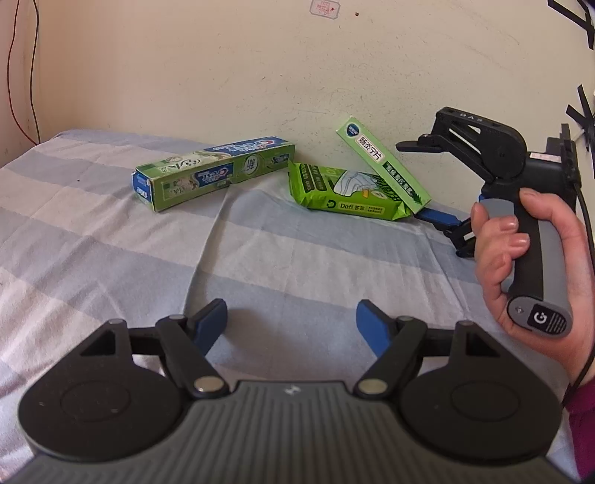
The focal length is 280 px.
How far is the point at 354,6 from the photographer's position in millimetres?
237

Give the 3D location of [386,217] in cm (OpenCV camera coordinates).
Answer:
(10.4, -2.4, 28.4)

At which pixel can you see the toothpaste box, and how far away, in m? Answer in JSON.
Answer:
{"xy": [212, 171], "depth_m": 0.252}

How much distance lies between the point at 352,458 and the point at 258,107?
0.37m

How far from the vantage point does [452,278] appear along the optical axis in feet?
0.75

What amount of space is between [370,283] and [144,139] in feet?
1.16

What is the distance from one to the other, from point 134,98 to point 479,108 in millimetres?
498

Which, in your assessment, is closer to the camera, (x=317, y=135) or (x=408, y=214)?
(x=408, y=214)

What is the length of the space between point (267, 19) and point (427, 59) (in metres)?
0.20

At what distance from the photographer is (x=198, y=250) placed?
0.20 m

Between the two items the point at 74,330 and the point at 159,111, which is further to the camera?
the point at 159,111

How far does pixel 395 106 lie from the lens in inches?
12.24

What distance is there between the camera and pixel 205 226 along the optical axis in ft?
0.71

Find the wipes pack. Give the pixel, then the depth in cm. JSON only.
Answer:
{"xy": [346, 194], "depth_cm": 26.9}

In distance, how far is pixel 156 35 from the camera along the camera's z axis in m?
0.27

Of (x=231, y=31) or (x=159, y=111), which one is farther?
(x=159, y=111)

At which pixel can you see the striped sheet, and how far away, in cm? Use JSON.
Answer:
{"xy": [112, 238], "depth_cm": 18.5}

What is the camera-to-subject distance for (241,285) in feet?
0.59

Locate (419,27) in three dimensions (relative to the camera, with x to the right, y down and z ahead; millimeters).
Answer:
(159, -261, 238)

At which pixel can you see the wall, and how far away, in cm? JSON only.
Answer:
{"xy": [223, 75], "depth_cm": 31.0}

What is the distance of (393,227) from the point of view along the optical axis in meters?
0.28
